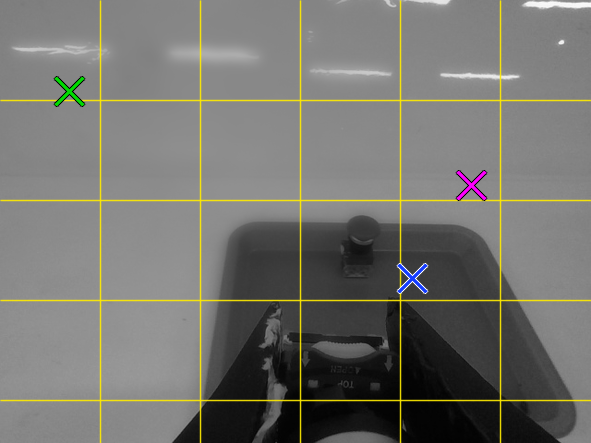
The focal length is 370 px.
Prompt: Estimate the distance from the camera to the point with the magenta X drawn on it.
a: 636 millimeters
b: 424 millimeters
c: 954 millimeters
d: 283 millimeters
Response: a

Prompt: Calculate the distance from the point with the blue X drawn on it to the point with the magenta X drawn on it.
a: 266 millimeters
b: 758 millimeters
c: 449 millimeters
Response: a

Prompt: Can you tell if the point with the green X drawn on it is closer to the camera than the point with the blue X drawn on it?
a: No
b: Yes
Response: a

